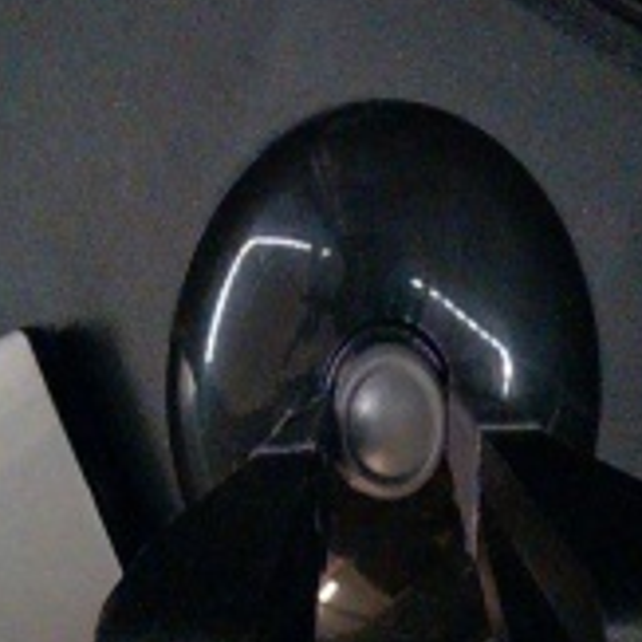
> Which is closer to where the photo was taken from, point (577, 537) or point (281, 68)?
point (577, 537)
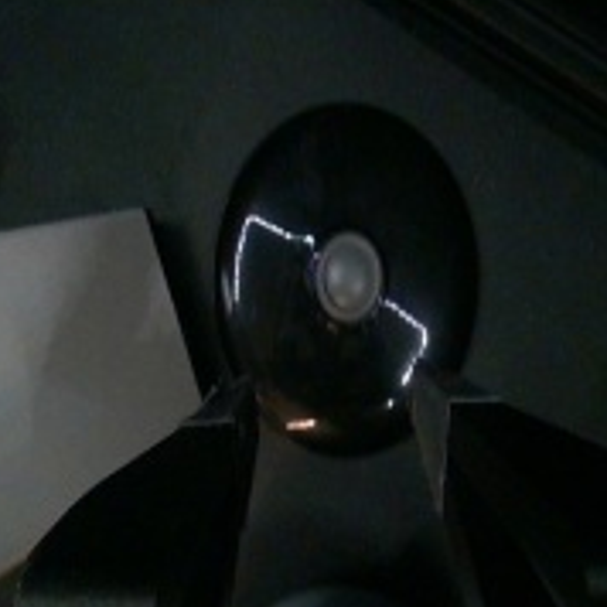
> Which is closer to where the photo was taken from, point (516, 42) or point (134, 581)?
point (134, 581)
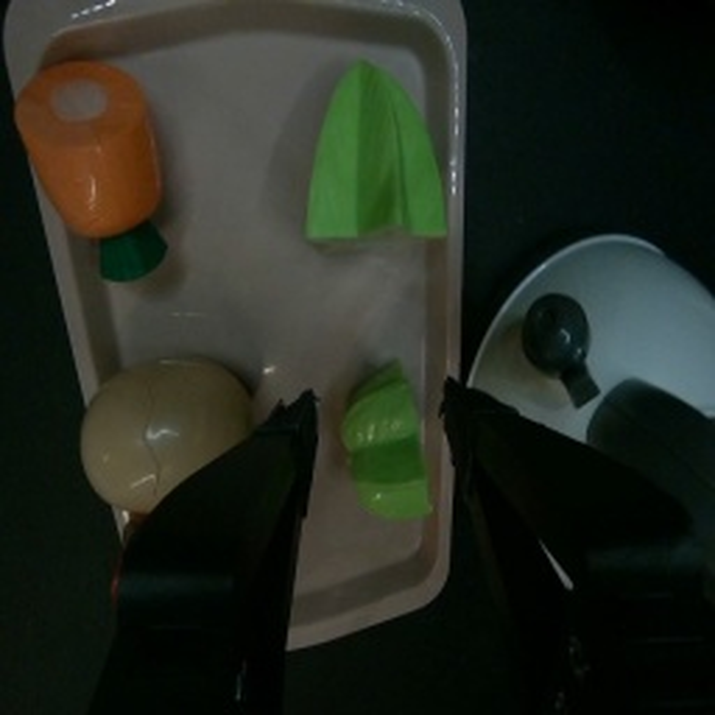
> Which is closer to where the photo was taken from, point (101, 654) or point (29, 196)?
point (29, 196)
